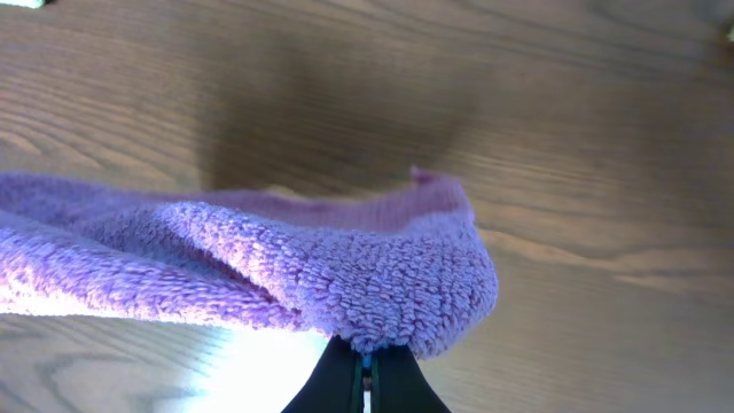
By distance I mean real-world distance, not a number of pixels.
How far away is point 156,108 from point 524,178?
1.243 feet

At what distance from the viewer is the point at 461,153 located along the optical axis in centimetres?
35.5

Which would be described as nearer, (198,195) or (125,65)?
(198,195)

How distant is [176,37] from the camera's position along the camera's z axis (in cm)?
39.6

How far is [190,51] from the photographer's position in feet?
1.287

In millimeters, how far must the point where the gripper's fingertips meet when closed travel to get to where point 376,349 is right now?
24

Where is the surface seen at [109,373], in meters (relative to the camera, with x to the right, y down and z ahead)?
(-0.253, 0.168, 0.367)

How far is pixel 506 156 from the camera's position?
350mm

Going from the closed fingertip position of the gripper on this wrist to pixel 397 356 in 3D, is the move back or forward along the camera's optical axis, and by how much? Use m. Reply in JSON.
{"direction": "back", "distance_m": 0.026}

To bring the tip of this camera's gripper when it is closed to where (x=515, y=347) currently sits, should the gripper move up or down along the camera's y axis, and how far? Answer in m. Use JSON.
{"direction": "down", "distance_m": 0.094}

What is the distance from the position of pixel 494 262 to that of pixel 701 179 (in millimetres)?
198

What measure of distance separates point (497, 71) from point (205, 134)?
0.298 meters

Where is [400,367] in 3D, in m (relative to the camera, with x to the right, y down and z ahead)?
(0.006, 0.028, 0.065)

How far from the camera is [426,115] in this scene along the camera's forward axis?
361 mm

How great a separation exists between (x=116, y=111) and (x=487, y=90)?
38.6cm

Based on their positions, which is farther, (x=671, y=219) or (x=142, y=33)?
(x=142, y=33)

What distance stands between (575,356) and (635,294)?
7.7 cm

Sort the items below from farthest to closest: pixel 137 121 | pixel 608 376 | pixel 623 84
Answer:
pixel 137 121 → pixel 623 84 → pixel 608 376

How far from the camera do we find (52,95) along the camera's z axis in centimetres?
40.3

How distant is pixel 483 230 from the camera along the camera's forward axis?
0.346 meters

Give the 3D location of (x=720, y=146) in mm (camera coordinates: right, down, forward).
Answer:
(322, -52, 333)

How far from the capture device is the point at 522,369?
13.02 inches

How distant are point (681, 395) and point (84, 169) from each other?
23.93 inches

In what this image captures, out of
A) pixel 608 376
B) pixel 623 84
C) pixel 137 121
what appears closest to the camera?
pixel 608 376

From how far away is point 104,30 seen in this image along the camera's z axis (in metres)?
0.405

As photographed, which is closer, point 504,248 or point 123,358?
point 504,248

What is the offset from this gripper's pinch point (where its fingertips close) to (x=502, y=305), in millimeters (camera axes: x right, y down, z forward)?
(127, 57, 243)
